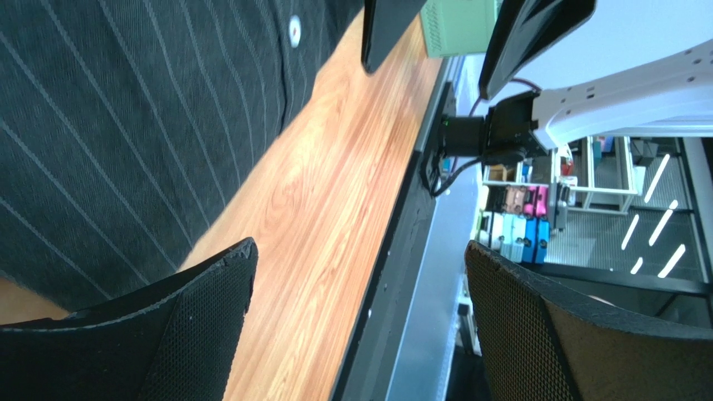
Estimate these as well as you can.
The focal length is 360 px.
Input: Looking from the camera, how much further away is the surface at column 674, row 68 than the surface at column 223, row 349 in inches?
Output: ~9.7 inches
Input: Point to the shirt, then give the depth in inches. Not visible? Then just say "N/A".
Output: column 125, row 125, 4.7 inches
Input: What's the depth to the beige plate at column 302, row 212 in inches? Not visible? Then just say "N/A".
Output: N/A
